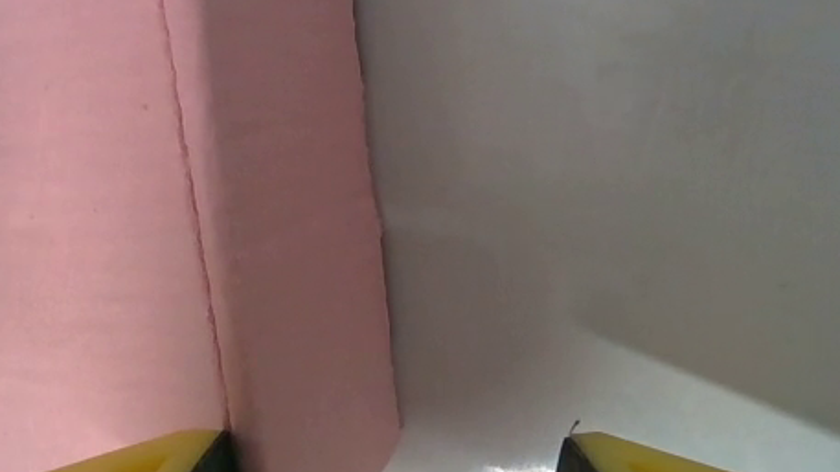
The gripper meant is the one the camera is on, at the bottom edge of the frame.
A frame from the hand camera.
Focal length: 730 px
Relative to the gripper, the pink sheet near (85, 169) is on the left.
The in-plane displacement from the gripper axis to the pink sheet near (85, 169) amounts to 1.6 inches left and 1.3 inches up.
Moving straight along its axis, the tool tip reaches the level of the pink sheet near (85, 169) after 0.7 inches.
